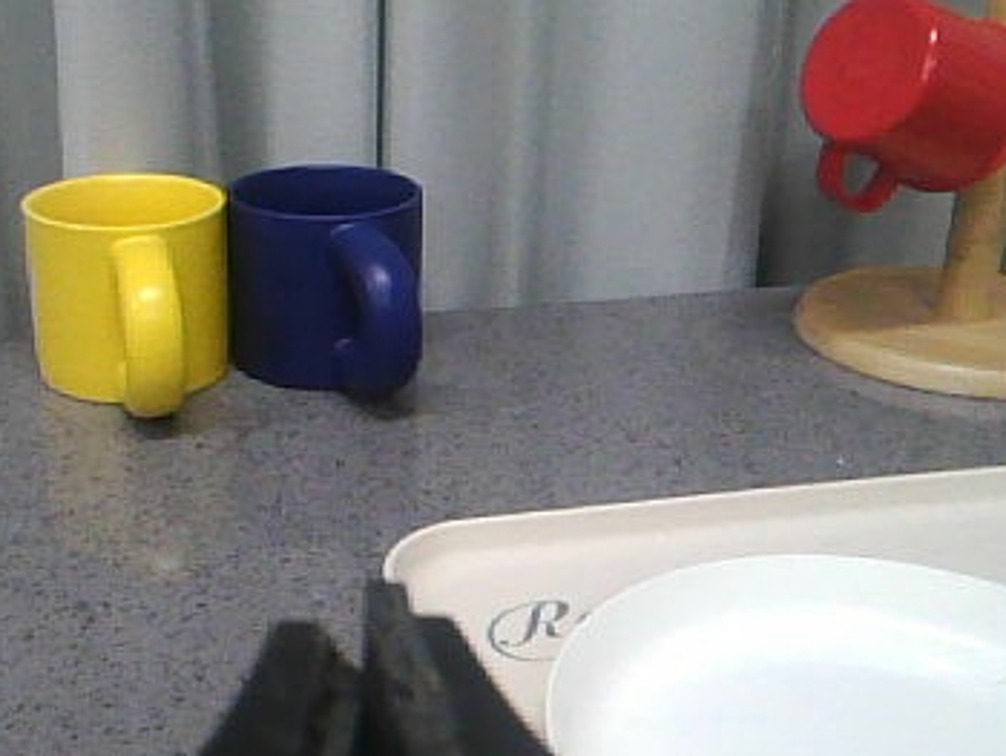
### From the camera's point of view, is the tray @ [515, 582] or the red mug @ [918, 87] farther away?
The red mug lies farther out.

### Estimate the real-world distance between the wooden stand @ [958, 326] and the tray @ [515, 582]. A rough figure will do.
Straight line: 31cm.

### Find the true width of the yellow mug @ [127, 251]. A rough figure will do.
Just about 8cm.

